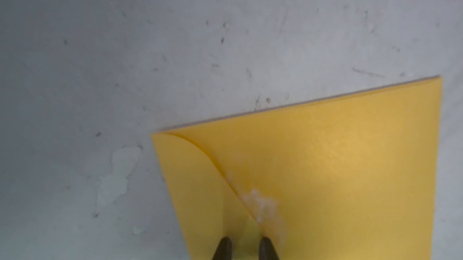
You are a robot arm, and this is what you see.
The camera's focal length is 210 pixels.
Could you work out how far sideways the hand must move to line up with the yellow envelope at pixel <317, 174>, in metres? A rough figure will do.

right 0.03

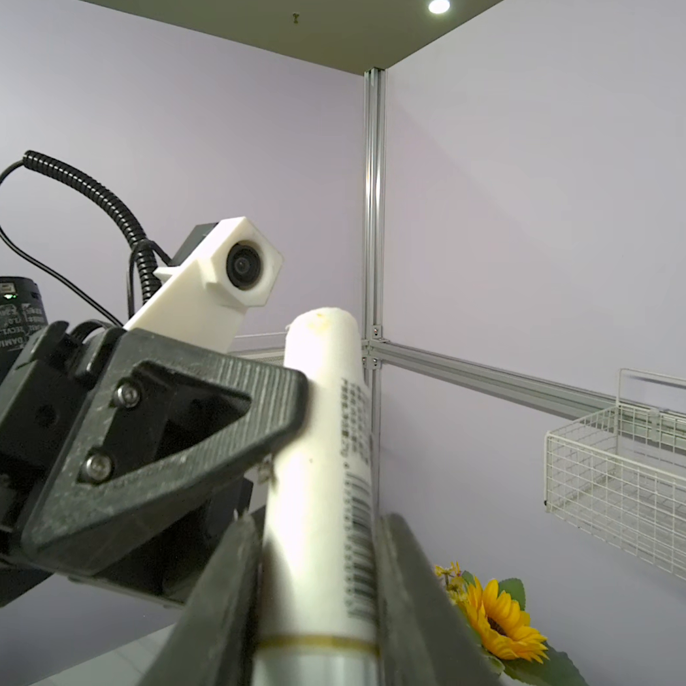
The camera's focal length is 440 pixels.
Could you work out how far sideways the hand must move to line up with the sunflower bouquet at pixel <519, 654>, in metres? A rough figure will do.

right 0.17

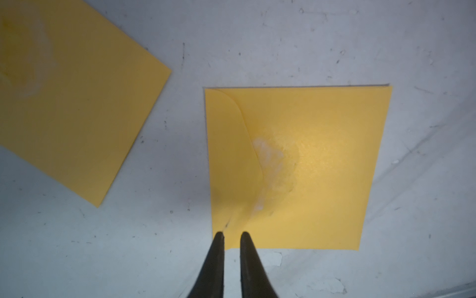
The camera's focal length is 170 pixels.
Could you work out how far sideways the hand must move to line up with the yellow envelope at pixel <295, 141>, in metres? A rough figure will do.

right 0.04

